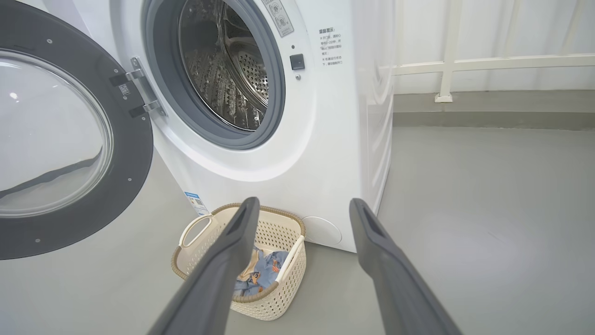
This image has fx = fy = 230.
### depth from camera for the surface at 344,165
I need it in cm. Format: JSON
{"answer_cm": 42.5}

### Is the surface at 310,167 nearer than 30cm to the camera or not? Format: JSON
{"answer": false}

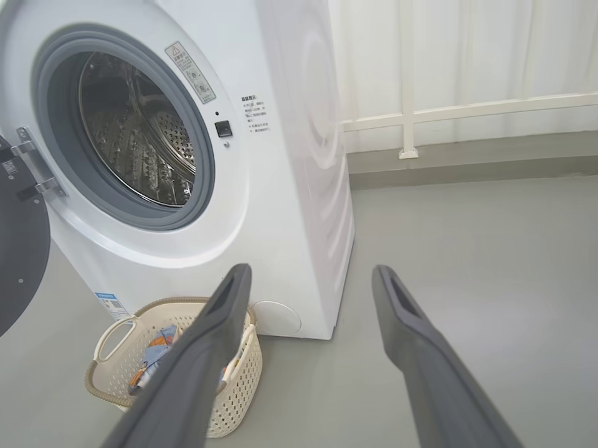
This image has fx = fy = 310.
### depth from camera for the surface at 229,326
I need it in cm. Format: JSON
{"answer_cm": 8.3}

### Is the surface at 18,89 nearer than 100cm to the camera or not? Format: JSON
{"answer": true}

